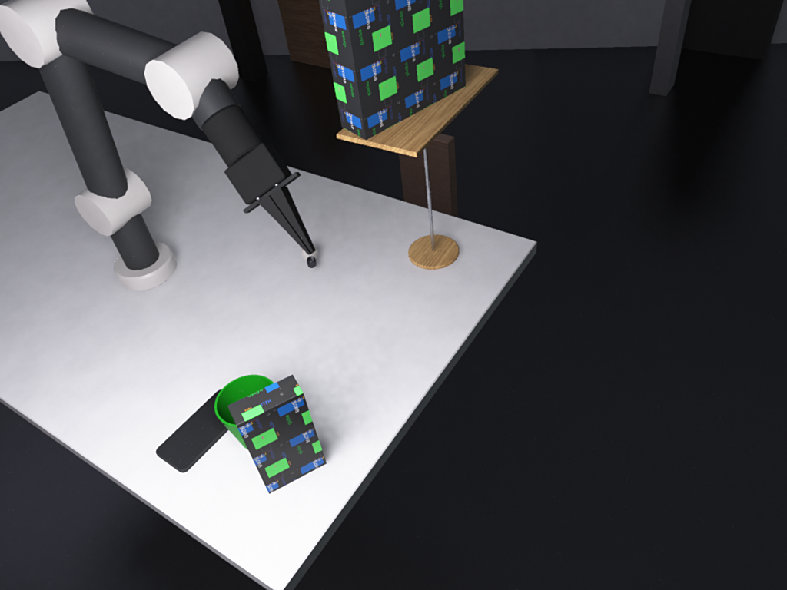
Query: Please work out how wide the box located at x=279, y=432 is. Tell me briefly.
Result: Looks like 0.088 metres.
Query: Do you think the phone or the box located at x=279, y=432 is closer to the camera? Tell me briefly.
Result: Should be the box.
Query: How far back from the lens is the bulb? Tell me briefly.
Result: Estimated at 1.237 metres.
